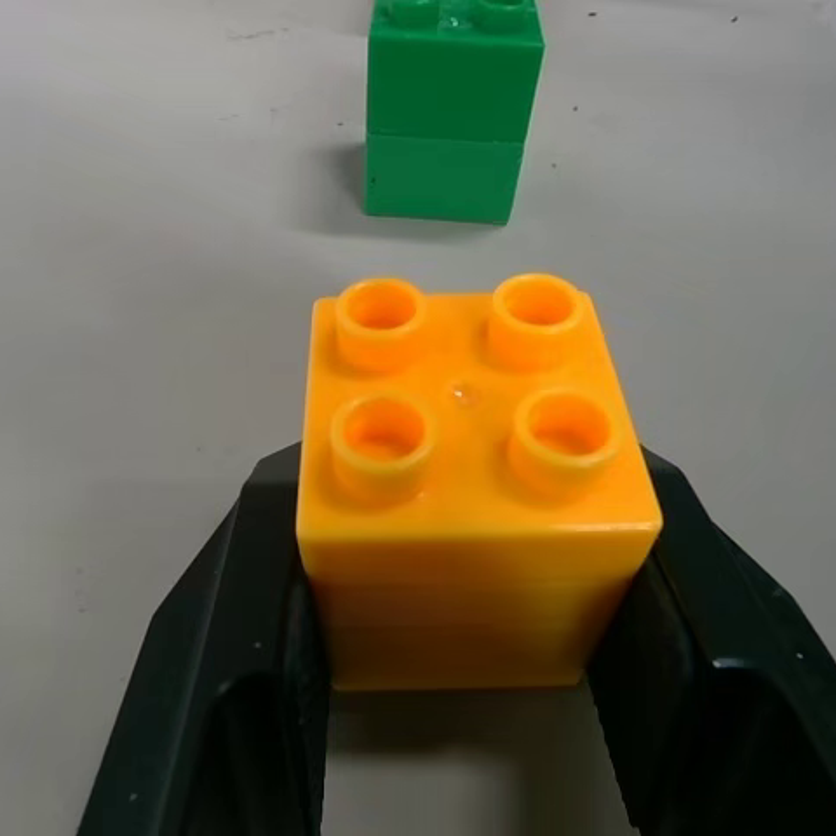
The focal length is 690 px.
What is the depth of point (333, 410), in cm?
7.1
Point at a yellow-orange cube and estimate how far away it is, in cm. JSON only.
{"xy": [479, 512], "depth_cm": 6.3}
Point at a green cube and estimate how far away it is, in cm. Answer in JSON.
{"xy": [418, 178], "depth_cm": 14.2}
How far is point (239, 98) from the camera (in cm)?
18.6
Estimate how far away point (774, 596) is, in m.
0.063
